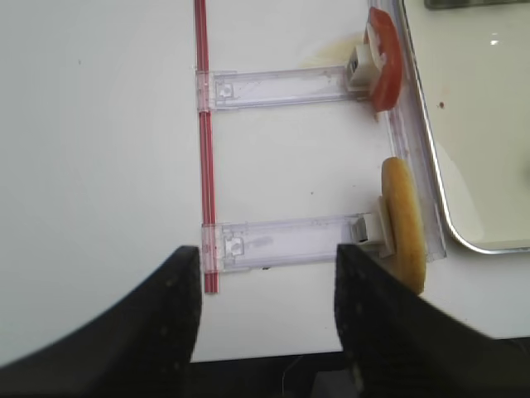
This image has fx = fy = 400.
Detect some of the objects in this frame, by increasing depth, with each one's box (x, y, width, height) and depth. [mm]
- red strip: [369, 7, 33, 105], 318 mm
- red strip: [195, 0, 24, 294], 321 mm
- clear plastic rail: [203, 214, 160, 59], 329 mm
- metal tray: [387, 0, 143, 254], 337 mm
- clear plastic rail: [197, 66, 169, 45], 368 mm

